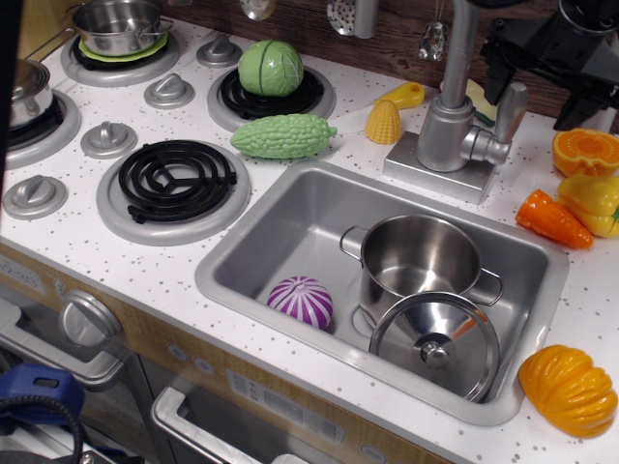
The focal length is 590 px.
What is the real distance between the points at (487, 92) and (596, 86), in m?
0.074
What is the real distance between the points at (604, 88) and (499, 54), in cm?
7.2
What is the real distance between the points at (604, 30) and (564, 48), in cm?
3.4
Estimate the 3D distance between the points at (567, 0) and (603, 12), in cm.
2.4
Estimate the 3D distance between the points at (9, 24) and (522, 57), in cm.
36.6
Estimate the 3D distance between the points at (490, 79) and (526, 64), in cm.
2.6
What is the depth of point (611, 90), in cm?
39.2
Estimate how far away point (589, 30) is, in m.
0.340
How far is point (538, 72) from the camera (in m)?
0.409
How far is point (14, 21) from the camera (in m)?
0.117
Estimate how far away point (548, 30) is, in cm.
39.3
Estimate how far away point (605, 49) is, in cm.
38.7
